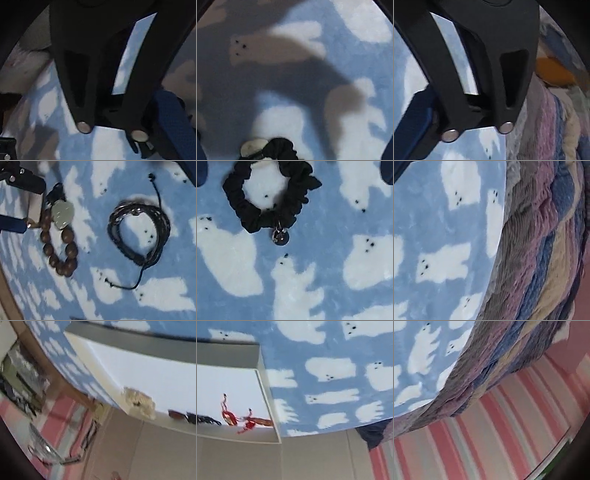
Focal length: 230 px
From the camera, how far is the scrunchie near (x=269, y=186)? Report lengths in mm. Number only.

168

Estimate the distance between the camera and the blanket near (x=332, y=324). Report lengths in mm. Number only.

215

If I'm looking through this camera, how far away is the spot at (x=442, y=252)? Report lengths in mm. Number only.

190

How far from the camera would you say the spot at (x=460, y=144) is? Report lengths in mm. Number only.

152

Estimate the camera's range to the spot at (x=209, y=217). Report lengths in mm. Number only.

175

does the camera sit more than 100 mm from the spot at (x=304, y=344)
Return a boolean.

true

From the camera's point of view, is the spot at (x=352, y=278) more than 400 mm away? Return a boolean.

false

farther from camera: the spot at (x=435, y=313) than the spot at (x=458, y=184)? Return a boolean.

true

